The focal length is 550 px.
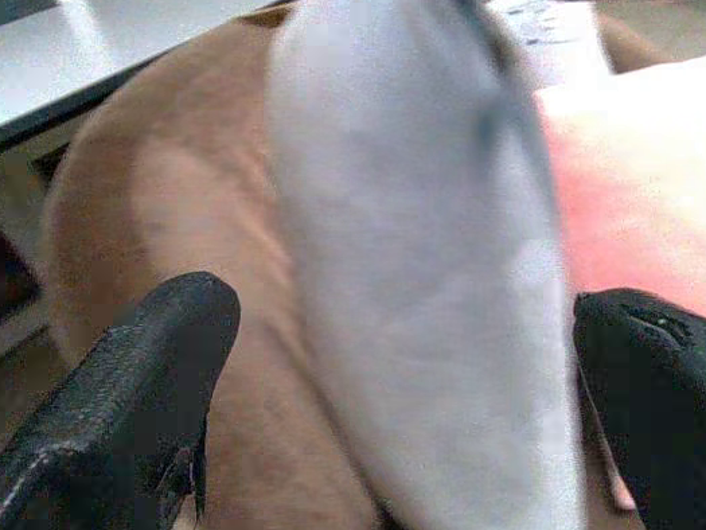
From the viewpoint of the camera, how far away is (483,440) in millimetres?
316

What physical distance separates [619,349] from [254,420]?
0.326 m

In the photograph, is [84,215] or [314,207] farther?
[84,215]

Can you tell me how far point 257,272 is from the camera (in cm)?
48.5

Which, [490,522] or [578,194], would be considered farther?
[578,194]

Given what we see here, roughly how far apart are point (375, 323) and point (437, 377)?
0.151 feet

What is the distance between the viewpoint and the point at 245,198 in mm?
532

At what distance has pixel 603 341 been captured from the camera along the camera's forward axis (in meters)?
0.092

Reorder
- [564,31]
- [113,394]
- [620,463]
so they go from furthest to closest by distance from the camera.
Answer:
[564,31]
[620,463]
[113,394]

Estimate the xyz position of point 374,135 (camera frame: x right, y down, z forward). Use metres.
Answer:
(0.010, -0.062, 0.263)

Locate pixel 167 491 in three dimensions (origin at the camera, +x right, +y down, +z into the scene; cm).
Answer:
(-2.5, 3.0, 7.3)

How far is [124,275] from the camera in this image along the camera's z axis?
40.4cm

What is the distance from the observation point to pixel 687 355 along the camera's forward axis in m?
0.072

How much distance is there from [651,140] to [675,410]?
0.470 m

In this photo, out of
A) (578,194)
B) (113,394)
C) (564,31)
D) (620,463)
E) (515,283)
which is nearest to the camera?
(113,394)

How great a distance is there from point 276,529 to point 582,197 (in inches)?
14.22

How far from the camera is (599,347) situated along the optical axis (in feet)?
0.309

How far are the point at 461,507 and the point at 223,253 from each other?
26.9cm

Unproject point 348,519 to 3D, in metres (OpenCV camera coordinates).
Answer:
(-0.003, 0.187, 0.401)

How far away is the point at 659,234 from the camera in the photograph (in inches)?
17.57

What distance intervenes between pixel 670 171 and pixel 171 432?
1.625ft

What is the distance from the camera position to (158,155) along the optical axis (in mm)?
489

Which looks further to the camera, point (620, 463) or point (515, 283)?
point (515, 283)
